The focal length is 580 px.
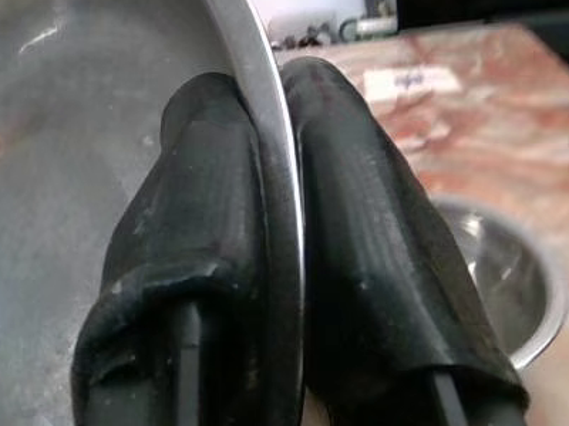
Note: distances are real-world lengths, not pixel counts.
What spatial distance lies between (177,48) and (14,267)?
77 mm

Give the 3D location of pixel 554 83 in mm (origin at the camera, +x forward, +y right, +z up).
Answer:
(569, 264, 128)

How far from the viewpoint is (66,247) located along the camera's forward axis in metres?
0.140

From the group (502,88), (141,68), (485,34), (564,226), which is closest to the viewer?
(141,68)

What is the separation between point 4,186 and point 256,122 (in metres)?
0.118

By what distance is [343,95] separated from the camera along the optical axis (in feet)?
0.255

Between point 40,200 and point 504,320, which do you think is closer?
point 40,200

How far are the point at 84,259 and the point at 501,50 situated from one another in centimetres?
67.4

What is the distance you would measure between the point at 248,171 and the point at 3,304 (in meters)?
0.116

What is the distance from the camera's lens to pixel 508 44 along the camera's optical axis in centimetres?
71.1

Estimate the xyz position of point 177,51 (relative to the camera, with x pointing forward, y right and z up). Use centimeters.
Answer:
(12.0, -2.3, 3.5)

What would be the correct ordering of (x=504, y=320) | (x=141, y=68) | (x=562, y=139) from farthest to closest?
(x=562, y=139) > (x=504, y=320) > (x=141, y=68)

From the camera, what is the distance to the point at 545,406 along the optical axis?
236mm

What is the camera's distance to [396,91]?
61.0 cm

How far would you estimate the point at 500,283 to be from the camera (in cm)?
24.8

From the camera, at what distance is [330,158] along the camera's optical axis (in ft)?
0.219

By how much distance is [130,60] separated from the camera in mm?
132

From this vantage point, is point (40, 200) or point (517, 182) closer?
point (40, 200)

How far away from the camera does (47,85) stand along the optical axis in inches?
6.04

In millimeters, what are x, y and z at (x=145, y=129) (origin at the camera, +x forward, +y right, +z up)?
(129, -32, 19)

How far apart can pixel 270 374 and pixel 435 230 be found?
0.025 m

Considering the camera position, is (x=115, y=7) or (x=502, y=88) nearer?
(x=115, y=7)

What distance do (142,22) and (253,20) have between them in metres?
0.060
